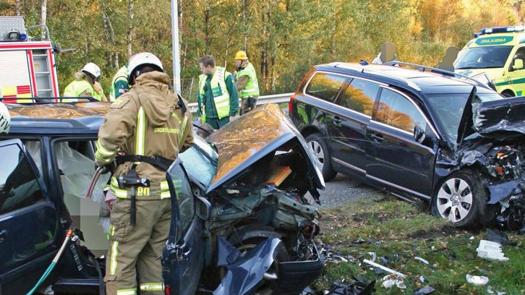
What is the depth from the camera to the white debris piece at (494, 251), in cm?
628.5
